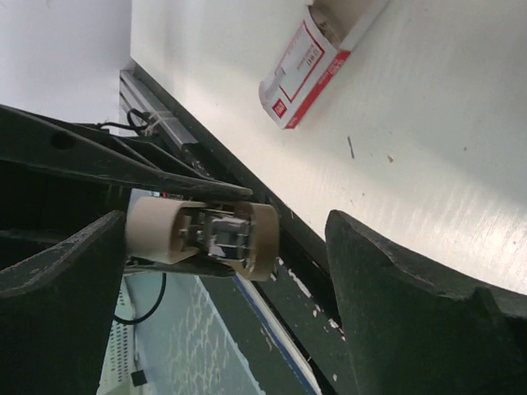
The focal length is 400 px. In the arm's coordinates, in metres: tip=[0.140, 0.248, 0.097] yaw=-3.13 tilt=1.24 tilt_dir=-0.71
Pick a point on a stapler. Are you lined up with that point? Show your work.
Stapler: at (230, 235)
Where the gripper would land if lowered vertically: (409, 189)
Gap right in the image ≈ 0.008 m (as if seen from straight overhead; perspective puts the point's pixel left of the landing spot)
Gap up in the image ≈ -0.004 m
Image right, in the arm's axes = (cos(yaw), sin(yaw)) = (cos(-3.13), sin(-3.13)) = (-1.000, -0.012)
Image up, in the arm's axes = (-sin(yaw), cos(yaw)) = (0.012, -1.000)
Move = gap right × image right + gap up × image up = 0.008 × (-1.000, -0.012) + (-0.004) × (0.012, -1.000) = (-0.008, 0.004) m
New position = tip + move = (0.140, 0.248) + (-0.008, 0.004) = (0.132, 0.252) m
Length of the move = √((-0.008)² + 0.004²) = 0.009 m
Lined up (within 0.02 m)? 0.009 < 0.02, so yes
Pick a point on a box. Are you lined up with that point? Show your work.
Box: at (302, 67)
Where the gripper would land if lowered vertically: (409, 189)
Gap right in the image ≈ -0.068 m
Gap up in the image ≈ 0.058 m
Image right, in the arm's axes = (cos(yaw), sin(yaw)) = (cos(-3.13), sin(-3.13)) = (-1.000, -0.012)
Image up, in the arm's axes = (-sin(yaw), cos(yaw)) = (0.012, -1.000)
Move = gap right × image right + gap up × image up = -0.068 × (-1.000, -0.012) + 0.058 × (0.012, -1.000) = (0.069, -0.057) m
New position = tip + move = (0.140, 0.248) + (0.069, -0.057) = (0.209, 0.191) m
Length of the move = √(0.069² + (-0.057)²) = 0.089 m
Lined up (within 0.02 m)? 0.089 ≥ 0.02, so no
